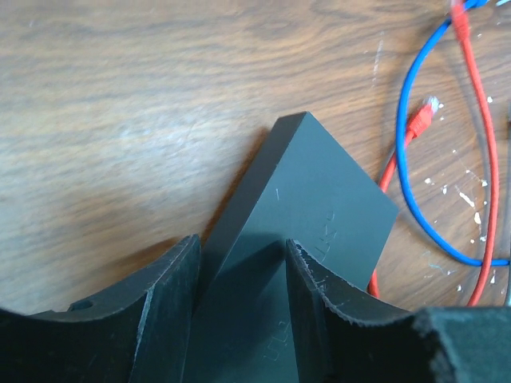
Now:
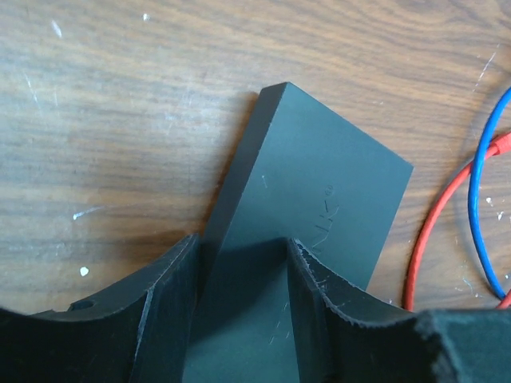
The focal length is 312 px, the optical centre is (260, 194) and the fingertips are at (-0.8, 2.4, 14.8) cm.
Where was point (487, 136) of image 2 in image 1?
[401, 122]
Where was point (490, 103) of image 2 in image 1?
[395, 90]
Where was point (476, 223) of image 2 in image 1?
[417, 211]
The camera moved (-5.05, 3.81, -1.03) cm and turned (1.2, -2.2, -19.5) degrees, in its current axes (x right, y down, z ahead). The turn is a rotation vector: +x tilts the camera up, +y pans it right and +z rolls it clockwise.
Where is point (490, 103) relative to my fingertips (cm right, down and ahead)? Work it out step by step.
Match in image 1: (395, 90)
Lens distortion: small
Corrected for the turn = (395, 90) rotated by (-1.2, 2.2, 19.5) degrees = (435, 149)
Parallax in x = 435 - 490 = -55 px
Pixels from centre = 435 - 260 = 175 px
Depth = (focal length · move right - pixels from centre · move ahead) / parallax = (312 · (-5.05) - 175 · (-1.03)) / (-55) = (-1575.6 - (-180.25)) / (-55) = -1395.35 / (-55) = 25.4 cm
Right of the camera ≈ 19.0 cm
Down from the camera ≈ -7.5 cm
Offset = (right, down, depth) - fingertips = (19.0, -7.5, 25.4) - (-0.8, 2.4, 14.8) = (19.8, -9.9, 10.6) cm
Between the fingers? no
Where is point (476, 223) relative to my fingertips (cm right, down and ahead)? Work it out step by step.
Match in image 1: (417, 211)
Lens distortion: small
Corrected for the turn = (417, 211) rotated by (-1.2, 2.2, 19.5) degrees = (416, 273)
Parallax in x = 416 - 476 = -60 px
Pixels from centre = 416 - 260 = 156 px
Depth = (focal length · move right - pixels from centre · move ahead) / parallax = (312 · (-5.05) - 156 · (-1.03)) / (-60) = (-1575.6 - (-160.68)) / (-60) = -1414.92 / (-60) = 23.6 cm
Right of the camera ≈ 16.5 cm
Down from the camera ≈ 2.2 cm
Offset = (right, down, depth) - fingertips = (16.5, 2.2, 23.6) - (-0.8, 2.4, 14.8) = (17.3, -0.2, 8.8) cm
Between the fingers? no
